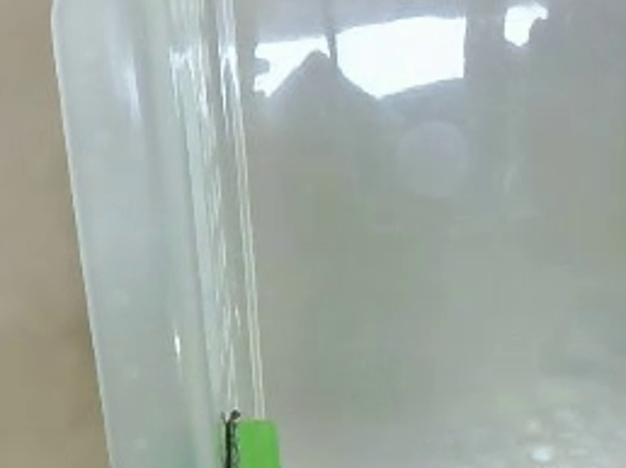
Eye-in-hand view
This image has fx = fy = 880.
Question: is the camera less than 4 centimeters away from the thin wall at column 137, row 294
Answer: No

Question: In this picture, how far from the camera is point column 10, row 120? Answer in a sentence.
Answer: Looking through the camera, point column 10, row 120 is about 18.0 centimeters away.

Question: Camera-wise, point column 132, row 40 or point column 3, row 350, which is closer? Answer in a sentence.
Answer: Point column 132, row 40 and point column 3, row 350 differ in depth, and the closer of them is point column 132, row 40.

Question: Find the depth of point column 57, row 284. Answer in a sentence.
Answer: Point column 57, row 284 is at a depth of 19.3 centimeters.

